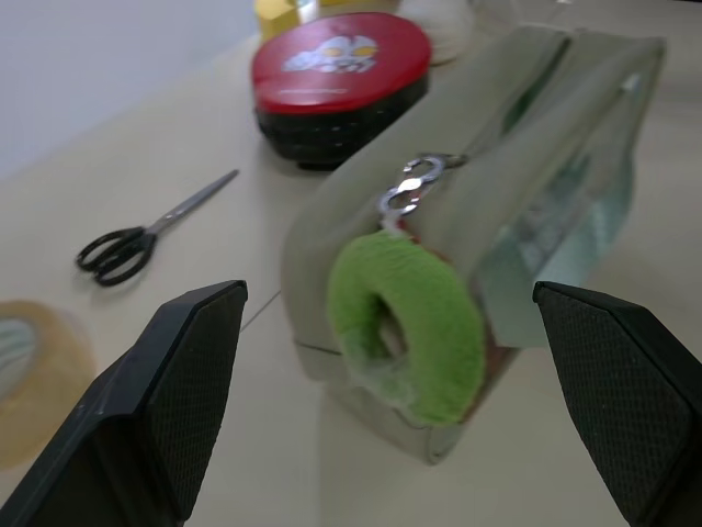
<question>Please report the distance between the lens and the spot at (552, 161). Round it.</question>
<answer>0.17 meters</answer>
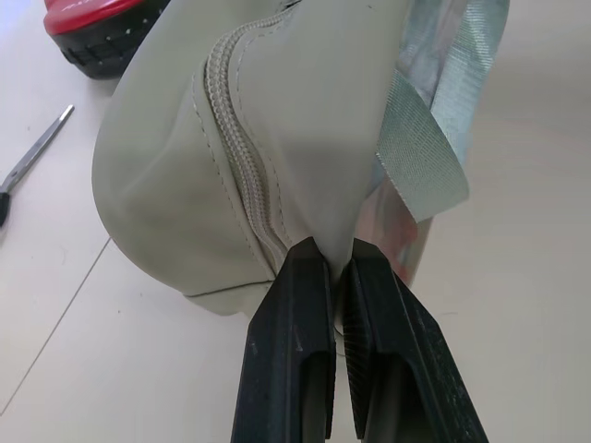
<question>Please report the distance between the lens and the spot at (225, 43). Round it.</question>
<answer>0.10 meters</answer>
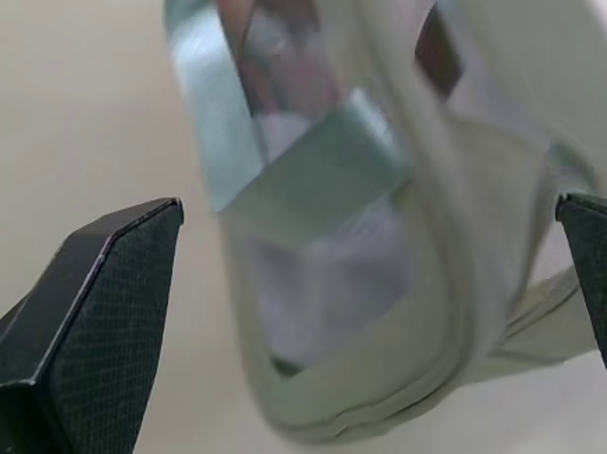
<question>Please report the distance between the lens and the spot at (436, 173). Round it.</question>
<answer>0.11 meters</answer>
